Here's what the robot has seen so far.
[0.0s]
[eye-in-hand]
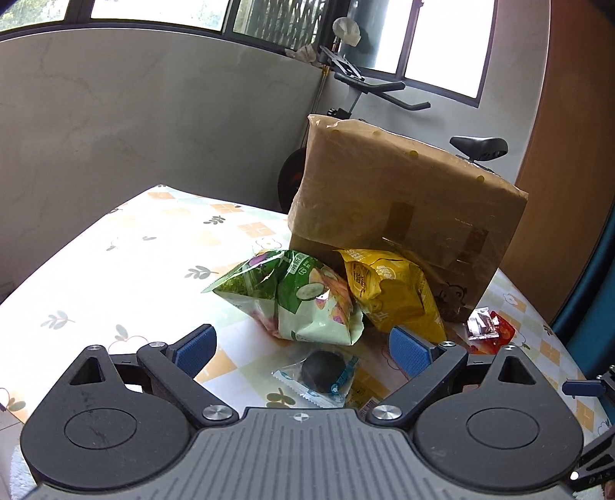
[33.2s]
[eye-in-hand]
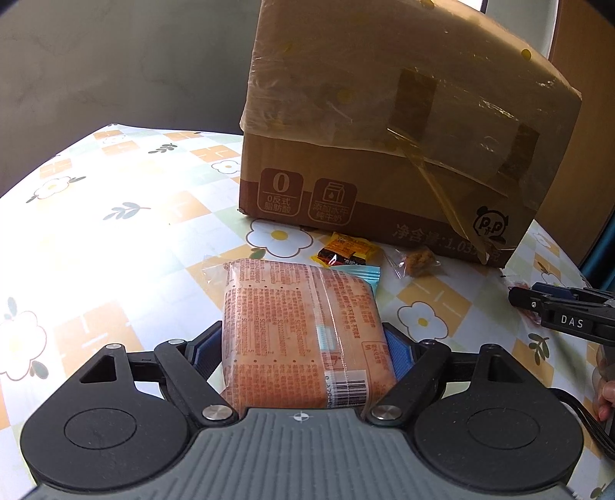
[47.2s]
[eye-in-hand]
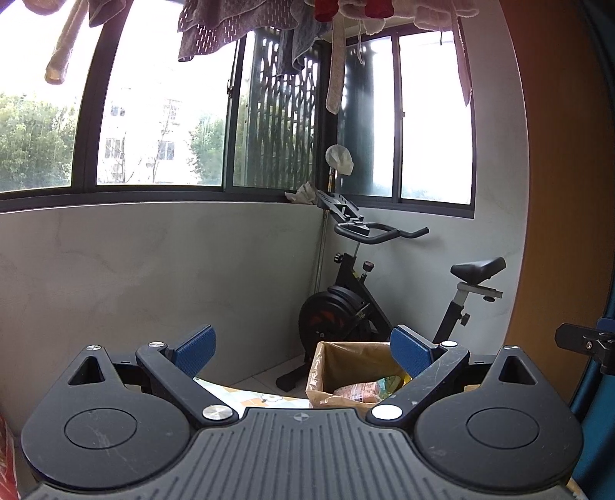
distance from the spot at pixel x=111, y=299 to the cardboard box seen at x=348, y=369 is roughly 0.922 m
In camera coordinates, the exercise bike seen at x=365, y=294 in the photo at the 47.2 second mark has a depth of 1.373 m.
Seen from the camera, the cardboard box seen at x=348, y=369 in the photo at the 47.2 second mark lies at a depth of 0.561 m.
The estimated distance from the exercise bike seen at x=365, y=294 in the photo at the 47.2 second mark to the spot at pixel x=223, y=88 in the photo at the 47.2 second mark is 1.296 m.
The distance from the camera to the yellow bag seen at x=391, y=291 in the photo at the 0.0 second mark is 0.248 m.
